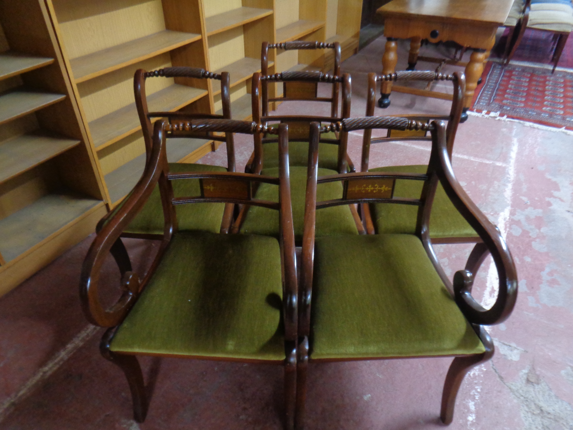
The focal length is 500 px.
Operator: What depth would a depth sensor at the camera report for the green velvet seat cushion at column 210, row 300 (cm)? Just the number.
Robot: 136
Operator: More than 60 cm between the camera and the spot at pixel column 245, row 284? Write 1 for yes and 0 for no.
Robot: 1
Operator: So how far away from us is the spot at pixel column 239, row 342 in this picture (cm)? Just the number.
Robot: 127
Operator: How far away does the spot at pixel column 414, row 280 sit from the point where this was shot (cm)? Just the number.
Robot: 141
Operator: Between the spot at pixel column 265, row 345 and the green velvet seat cushion at column 210, row 300, what's the distance (cm)? Just the number.
Robot: 21
